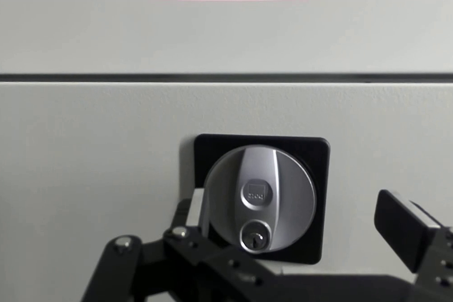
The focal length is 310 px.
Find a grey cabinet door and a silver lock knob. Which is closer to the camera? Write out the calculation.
Grey cabinet door: at (95, 152), depth ≈ 23.8 cm
Silver lock knob: at (261, 199), depth ≈ 20.7 cm
Compare the depths: 20.7 < 23.8
Closer: silver lock knob
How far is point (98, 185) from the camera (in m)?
0.243
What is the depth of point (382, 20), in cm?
19.3
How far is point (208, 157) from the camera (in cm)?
22.0
